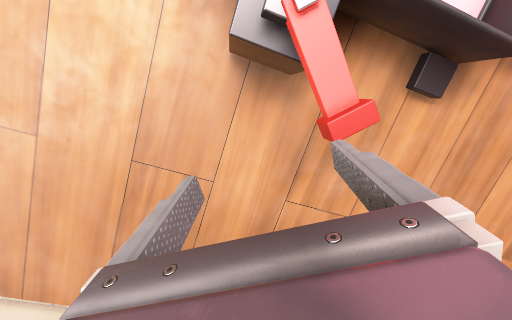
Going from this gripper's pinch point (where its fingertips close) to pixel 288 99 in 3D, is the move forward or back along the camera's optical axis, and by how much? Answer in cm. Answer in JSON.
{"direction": "forward", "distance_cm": 13.9}

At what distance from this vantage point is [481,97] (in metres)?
0.356

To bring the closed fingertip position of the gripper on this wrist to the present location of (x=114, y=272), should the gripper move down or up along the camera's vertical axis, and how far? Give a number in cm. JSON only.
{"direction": "down", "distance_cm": 2.8}

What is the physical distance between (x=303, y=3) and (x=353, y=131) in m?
0.115

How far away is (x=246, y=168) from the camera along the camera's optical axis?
0.346m

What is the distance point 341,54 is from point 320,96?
0.128 feet

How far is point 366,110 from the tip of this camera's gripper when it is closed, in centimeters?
10.9

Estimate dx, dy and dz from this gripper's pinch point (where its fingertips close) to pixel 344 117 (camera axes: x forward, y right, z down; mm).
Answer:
(18, 73, -48)

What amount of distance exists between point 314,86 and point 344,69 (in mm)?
30

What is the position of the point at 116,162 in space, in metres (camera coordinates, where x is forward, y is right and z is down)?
(0.323, -0.199, 0.004)

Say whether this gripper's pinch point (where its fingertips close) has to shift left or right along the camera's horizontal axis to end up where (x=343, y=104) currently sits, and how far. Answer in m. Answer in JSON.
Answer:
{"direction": "right", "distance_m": 0.075}

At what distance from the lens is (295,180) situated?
0.361 metres

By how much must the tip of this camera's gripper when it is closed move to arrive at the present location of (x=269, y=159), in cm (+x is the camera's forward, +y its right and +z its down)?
(16.1, 1.4, -1.1)

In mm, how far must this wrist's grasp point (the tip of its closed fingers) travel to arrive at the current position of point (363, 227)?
123

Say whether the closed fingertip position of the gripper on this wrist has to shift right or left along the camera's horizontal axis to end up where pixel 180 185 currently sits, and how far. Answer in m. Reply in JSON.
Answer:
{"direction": "left", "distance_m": 0.064}

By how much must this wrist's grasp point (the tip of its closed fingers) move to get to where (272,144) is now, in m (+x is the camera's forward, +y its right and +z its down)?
(0.155, 0.018, -0.033)

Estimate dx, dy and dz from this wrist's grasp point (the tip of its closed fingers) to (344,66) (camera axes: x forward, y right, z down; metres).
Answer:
(0.017, 0.072, -0.094)

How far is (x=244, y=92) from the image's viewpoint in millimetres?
315

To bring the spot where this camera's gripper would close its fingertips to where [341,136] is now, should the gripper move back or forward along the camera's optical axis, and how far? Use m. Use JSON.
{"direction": "forward", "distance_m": 0.023}

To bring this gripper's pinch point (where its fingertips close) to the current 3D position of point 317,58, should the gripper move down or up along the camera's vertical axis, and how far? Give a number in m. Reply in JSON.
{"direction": "up", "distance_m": 0.099}
